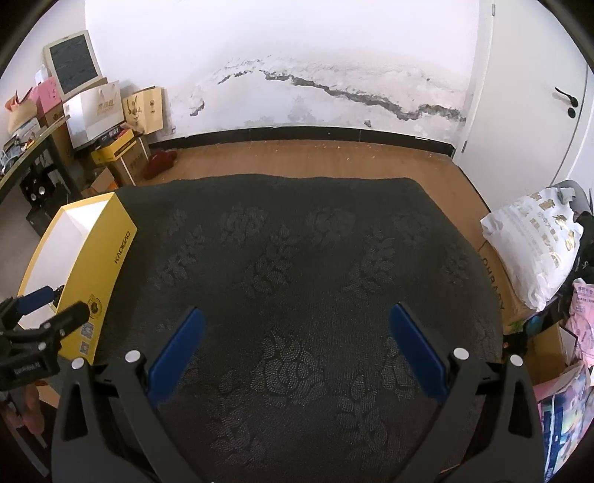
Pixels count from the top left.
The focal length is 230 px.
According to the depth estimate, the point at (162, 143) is 150.6 cm from the camera.
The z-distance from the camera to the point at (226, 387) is 23.4 cm.
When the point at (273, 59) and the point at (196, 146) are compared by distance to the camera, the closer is the point at (273, 59).
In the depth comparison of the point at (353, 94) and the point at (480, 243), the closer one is the point at (480, 243).
